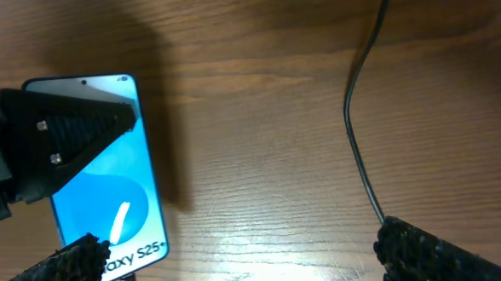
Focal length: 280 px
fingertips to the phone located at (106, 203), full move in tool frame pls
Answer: left by 3.7 in; down by 2.1 in; forward by 4.1 in
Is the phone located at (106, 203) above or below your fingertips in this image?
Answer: above
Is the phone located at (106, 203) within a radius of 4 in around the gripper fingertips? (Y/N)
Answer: N
